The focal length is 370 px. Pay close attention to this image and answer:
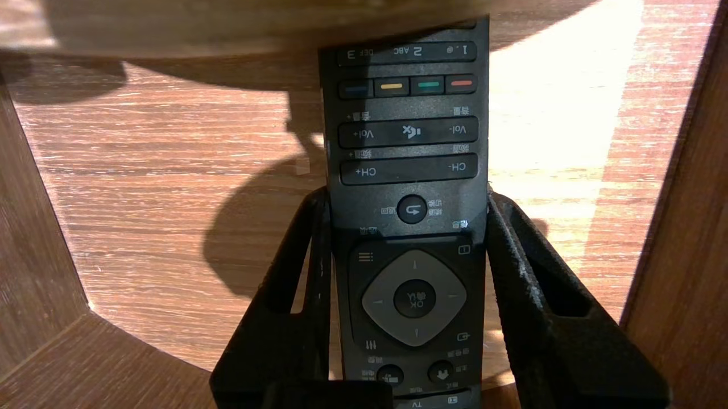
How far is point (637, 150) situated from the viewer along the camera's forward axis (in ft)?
0.408

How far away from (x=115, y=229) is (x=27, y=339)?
56 millimetres

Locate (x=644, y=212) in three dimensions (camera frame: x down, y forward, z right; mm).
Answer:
(3, 132, 102)

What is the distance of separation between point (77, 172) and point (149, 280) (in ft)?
0.184

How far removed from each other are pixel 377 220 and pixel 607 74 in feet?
0.311

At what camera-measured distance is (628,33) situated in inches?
4.42

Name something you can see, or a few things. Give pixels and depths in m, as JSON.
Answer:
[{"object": "open drawer", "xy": [170, 199], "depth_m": 0.152}, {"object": "dark remote", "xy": [406, 272], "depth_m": 0.084}]

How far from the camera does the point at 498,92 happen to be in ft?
0.405

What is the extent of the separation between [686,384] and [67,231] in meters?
0.250

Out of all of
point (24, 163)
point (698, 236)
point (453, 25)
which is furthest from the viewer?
point (24, 163)

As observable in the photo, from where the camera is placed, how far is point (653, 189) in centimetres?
12.8

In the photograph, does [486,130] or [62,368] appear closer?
[486,130]

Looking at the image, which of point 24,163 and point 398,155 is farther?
point 24,163

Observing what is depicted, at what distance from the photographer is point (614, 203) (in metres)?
0.132

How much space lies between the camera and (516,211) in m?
0.084

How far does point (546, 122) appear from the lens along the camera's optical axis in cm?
12.5

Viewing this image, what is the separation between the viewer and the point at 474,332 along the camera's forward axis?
0.087 meters

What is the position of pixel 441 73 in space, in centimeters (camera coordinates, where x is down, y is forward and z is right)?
(-2.9, 8.0, 1.7)
